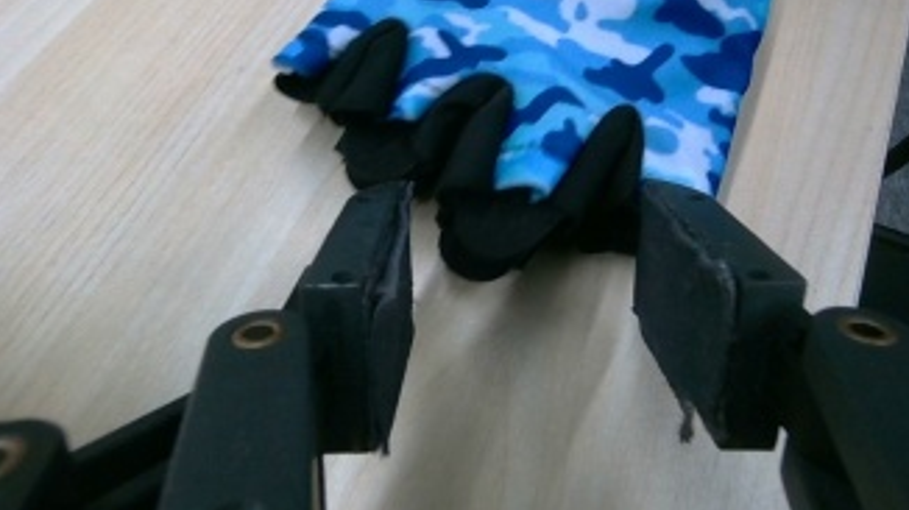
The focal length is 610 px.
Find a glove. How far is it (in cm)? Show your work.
Location: (522, 54)
Edge pixels: (274, 64), (751, 64)
Span in pixels = 751 - 274 = 477 px
Real span ≈ 9.1 cm
Depth = focal length × real span / span in pixels = 610 × 9.1 / 477 = 11.6 cm
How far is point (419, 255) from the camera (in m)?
0.125
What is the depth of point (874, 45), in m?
0.150
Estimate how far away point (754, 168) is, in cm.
13.5
